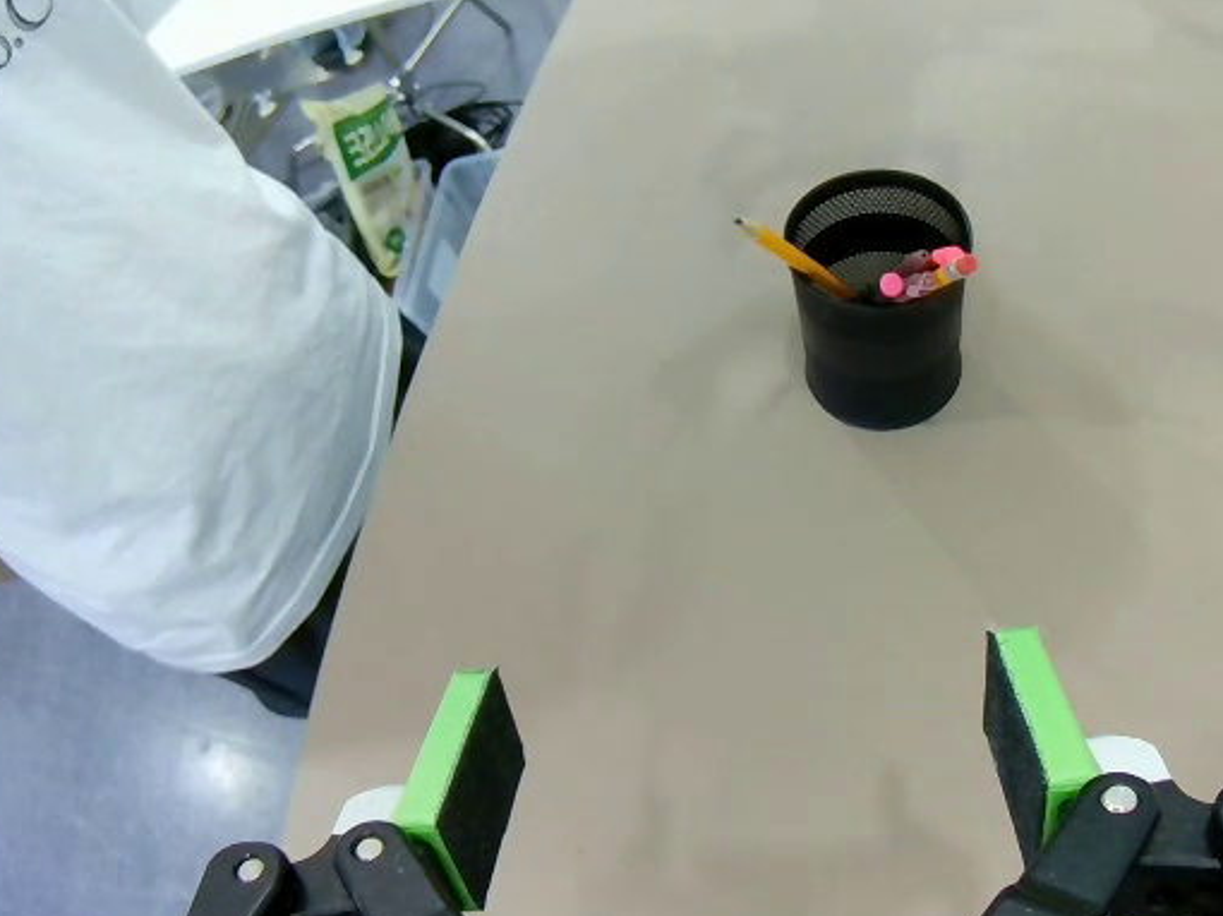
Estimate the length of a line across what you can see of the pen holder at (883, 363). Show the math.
Real size ≈ 12.5 cm
Edges: (877, 171), (877, 428)
Size in pixels = 428 − 171 = 257 px
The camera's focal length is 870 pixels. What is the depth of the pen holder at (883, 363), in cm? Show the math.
Depth = focal length × real size ÷ size in pixels = 870 × 12.5 ÷ 257 = 42.3 cm
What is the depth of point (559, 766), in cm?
37.4
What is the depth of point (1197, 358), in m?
0.42
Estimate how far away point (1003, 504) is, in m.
0.40
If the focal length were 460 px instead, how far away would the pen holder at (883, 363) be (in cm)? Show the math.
Depth = focal length × real size ÷ size in pixels = 460 × 12.5 ÷ 257 = 22.4 cm
